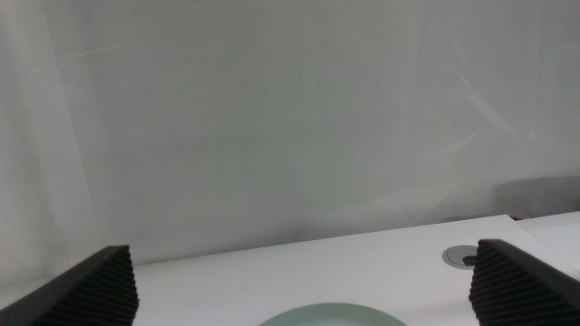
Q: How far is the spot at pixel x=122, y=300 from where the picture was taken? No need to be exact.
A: 11 centimetres
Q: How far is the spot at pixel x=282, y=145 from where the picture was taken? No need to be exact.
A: 59 centimetres
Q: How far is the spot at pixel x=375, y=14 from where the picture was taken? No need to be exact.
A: 55 centimetres
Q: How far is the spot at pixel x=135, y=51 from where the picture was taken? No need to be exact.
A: 54 centimetres
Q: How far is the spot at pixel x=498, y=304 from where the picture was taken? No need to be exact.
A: 11 centimetres
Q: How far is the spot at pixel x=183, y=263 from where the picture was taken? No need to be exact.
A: 60 centimetres
